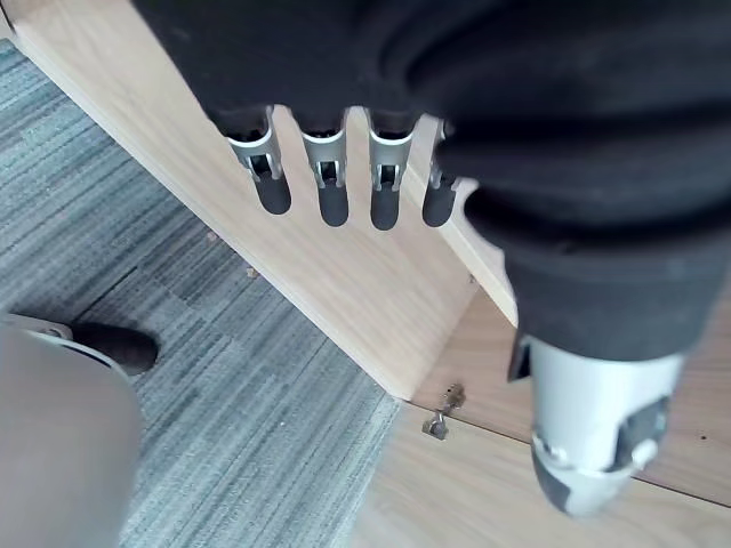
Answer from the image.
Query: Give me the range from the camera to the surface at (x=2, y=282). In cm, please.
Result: That's 43.6 cm.
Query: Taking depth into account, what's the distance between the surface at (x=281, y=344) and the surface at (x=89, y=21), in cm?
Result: About 53.0 cm.
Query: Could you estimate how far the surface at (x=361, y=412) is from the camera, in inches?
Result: 27.2 in from the camera.
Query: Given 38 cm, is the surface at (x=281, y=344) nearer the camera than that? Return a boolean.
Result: False
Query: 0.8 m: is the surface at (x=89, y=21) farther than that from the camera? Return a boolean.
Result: False
